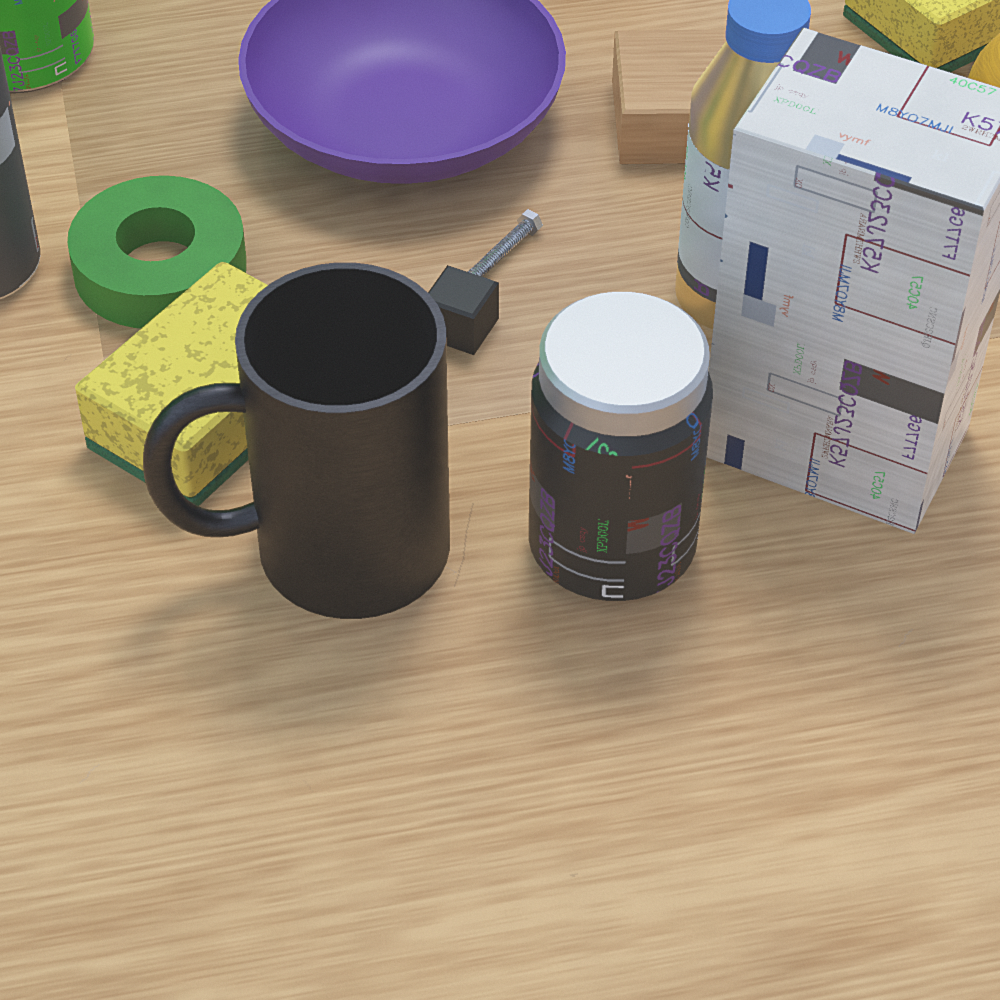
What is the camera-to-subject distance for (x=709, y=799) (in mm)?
793

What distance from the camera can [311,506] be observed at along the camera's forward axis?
0.798m

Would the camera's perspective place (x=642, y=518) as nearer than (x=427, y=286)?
Yes

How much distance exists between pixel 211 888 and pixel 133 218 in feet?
1.021

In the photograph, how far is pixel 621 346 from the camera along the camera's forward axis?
78.7 centimetres

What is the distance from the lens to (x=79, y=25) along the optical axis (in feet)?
3.364

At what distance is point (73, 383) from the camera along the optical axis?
918 millimetres

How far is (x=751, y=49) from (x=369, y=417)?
20.6 centimetres

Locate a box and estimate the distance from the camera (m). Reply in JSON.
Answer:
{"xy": [856, 277], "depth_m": 0.792}

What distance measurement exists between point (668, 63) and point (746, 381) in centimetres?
20.7

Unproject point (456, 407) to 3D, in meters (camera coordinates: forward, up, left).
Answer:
(0.910, 0.036, 0.017)

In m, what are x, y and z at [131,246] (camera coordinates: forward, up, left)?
(0.965, 0.105, 0.152)

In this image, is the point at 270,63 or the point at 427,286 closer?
the point at 427,286

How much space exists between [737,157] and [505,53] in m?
0.276

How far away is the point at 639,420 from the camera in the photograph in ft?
2.534

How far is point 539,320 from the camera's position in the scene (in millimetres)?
942

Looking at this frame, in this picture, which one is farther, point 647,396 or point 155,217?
point 155,217

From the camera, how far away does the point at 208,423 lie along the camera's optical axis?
0.857 metres
